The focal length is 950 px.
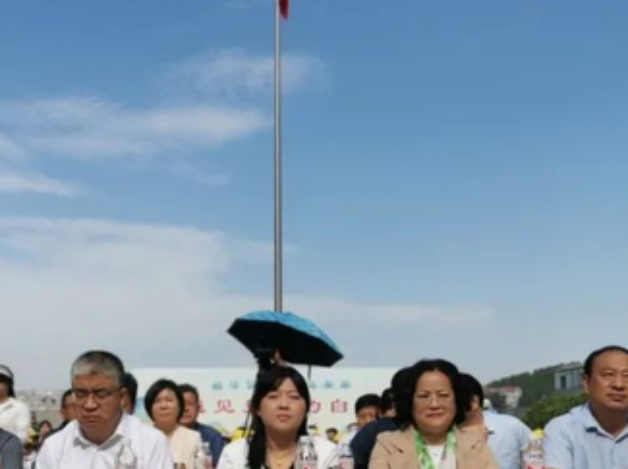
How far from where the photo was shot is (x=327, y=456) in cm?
404

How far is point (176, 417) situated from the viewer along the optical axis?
594cm

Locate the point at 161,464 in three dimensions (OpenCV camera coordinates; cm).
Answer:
(-58, 87, 351)

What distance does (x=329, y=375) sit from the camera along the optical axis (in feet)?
57.7

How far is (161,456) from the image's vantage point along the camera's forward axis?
139 inches

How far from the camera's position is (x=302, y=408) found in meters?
3.72

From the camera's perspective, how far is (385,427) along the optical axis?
15.0 feet

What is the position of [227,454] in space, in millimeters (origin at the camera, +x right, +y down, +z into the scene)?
(-375, 948, 4017)

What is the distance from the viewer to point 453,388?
3655mm

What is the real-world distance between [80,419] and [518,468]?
237 cm

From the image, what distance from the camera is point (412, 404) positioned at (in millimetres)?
3682

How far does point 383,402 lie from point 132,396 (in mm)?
2540

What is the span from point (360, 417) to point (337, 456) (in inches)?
190

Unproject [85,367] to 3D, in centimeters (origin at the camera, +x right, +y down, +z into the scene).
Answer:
(-86, 50, 354)

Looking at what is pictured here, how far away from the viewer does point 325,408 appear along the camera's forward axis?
1710 centimetres
